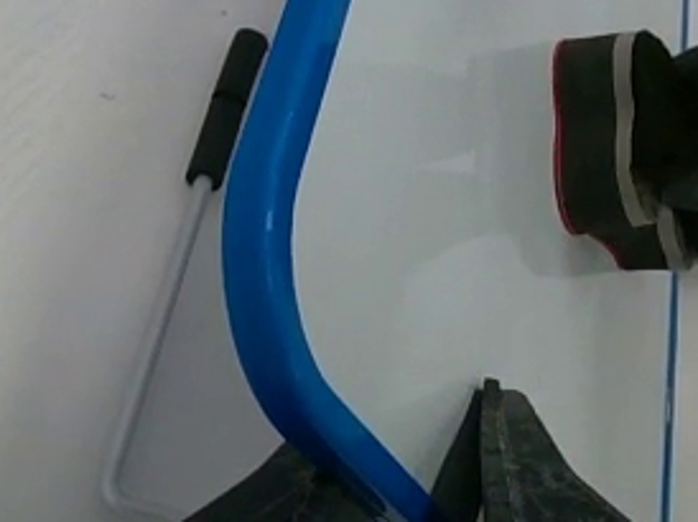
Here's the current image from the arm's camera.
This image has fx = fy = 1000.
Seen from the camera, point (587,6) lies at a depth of 9 in.
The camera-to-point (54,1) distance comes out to 11 in.
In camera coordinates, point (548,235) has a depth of 8 in.
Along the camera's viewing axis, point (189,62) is 12 in out.
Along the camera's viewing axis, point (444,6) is 6 in out.
